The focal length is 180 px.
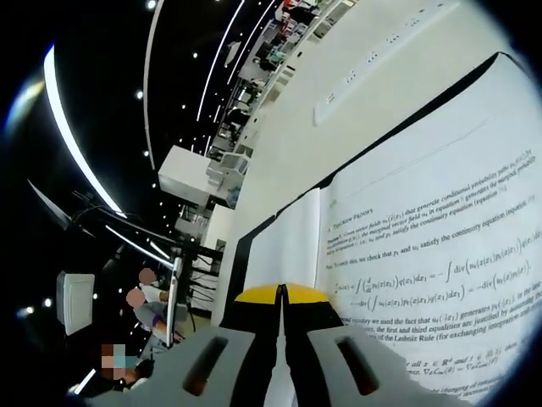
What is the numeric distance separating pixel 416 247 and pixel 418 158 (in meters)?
0.044

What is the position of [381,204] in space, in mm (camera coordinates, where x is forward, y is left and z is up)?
(81, -53, 1)

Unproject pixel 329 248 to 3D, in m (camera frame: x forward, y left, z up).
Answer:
(0.108, -0.032, -0.026)

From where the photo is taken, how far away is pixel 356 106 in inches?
5.89

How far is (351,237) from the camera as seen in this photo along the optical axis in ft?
0.303

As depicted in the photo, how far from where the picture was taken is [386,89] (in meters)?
0.111

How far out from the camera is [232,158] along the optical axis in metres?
3.058

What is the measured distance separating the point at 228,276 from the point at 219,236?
5.365 feet

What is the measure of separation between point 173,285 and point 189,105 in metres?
5.039

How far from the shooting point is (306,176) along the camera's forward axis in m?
0.203

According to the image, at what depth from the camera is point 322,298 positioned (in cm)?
9.0

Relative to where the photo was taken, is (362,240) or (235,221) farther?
(235,221)

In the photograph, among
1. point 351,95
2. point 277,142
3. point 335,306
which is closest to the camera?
point 335,306

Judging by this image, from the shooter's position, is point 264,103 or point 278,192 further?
point 264,103

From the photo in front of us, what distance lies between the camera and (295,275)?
13.6cm

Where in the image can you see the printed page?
(440, 246)

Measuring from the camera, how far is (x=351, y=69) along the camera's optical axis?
17.9 cm

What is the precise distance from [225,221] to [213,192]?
2347mm
